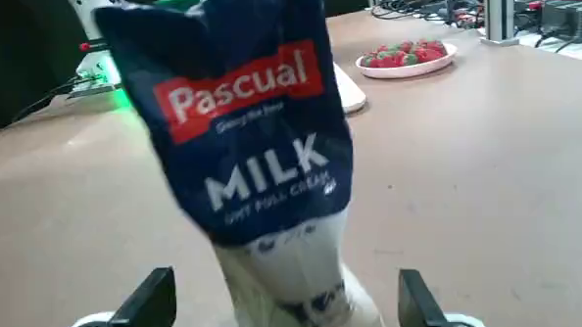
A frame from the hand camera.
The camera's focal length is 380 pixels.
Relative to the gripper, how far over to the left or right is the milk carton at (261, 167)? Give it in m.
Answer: Something like 0.008m left.
